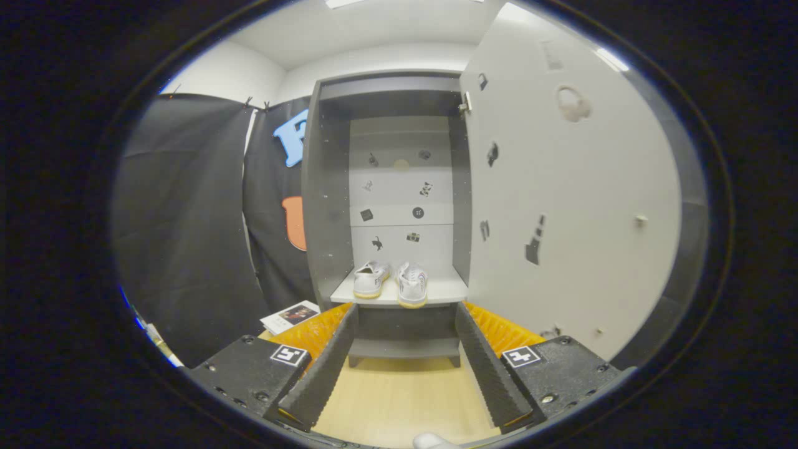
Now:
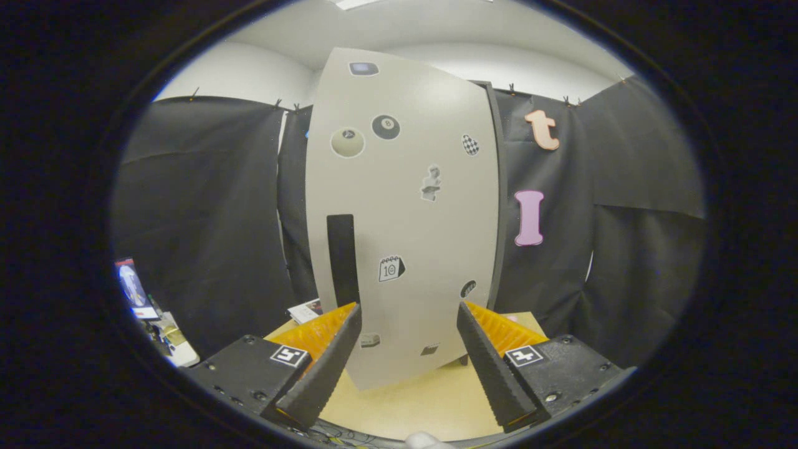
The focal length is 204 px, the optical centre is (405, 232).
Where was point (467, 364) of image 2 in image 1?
[461, 366]
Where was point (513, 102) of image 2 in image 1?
hidden
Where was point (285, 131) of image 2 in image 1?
[252, 131]
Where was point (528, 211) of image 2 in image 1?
hidden
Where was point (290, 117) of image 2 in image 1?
[259, 116]
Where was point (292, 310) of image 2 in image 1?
[264, 321]
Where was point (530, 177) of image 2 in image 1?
hidden
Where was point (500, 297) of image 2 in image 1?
hidden
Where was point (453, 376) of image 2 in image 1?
[447, 379]
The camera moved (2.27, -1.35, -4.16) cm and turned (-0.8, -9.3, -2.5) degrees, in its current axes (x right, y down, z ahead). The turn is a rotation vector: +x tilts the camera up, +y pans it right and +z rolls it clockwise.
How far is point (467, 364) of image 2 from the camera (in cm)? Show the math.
Match in image 1: (461, 366)
Lens distortion: too large to triangulate
Estimated depth ≈ 51.2 cm
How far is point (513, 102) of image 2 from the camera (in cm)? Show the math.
Match in image 1: hidden, so can't triangulate
Estimated depth ≈ 77.4 cm
